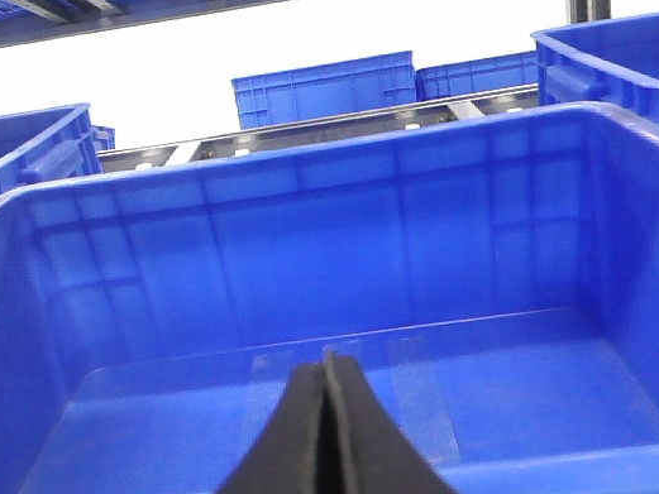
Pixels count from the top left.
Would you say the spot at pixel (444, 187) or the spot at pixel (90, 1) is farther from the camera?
The spot at pixel (90, 1).
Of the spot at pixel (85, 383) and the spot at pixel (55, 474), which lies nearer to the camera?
The spot at pixel (55, 474).
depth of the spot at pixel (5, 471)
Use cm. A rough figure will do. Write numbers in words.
Thirty-eight centimetres.
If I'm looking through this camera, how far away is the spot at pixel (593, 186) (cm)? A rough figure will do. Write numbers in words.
Forty-two centimetres.
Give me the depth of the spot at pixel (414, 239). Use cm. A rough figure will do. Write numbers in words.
Forty-five centimetres.
